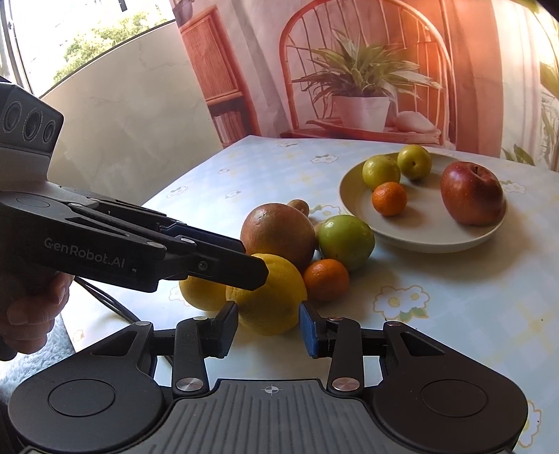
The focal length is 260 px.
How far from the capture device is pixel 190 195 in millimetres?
451

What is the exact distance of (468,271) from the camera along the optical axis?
0.604 ft

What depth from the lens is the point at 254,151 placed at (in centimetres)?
55.6

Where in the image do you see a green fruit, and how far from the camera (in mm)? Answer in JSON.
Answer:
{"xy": [346, 241], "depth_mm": 201}

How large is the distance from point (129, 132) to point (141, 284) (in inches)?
41.05

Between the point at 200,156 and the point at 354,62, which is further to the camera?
the point at 200,156

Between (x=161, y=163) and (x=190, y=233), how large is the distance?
0.981 metres

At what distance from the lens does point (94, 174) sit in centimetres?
89.6

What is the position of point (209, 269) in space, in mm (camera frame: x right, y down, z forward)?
(-34, 20, 124)

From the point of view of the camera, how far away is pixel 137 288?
9.0 centimetres

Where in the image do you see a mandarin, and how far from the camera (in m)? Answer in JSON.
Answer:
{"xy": [326, 279], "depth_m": 0.187}

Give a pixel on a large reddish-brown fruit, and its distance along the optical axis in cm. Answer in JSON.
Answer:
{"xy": [277, 233], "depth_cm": 20.3}

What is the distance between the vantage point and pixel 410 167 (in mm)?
290

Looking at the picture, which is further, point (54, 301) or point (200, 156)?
point (200, 156)

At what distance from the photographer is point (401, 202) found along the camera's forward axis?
246 millimetres

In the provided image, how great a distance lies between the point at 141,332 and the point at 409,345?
9.0cm

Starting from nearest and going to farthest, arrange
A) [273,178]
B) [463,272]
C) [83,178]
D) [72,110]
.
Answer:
1. [463,272]
2. [273,178]
3. [72,110]
4. [83,178]

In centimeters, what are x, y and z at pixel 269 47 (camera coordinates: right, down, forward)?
(-2.0, -44.9, 55.1)

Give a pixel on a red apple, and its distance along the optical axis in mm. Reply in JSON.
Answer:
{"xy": [472, 192], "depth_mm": 188}

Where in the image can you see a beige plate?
[355, 206]

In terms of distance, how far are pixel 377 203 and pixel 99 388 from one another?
267 mm

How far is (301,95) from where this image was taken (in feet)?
2.000
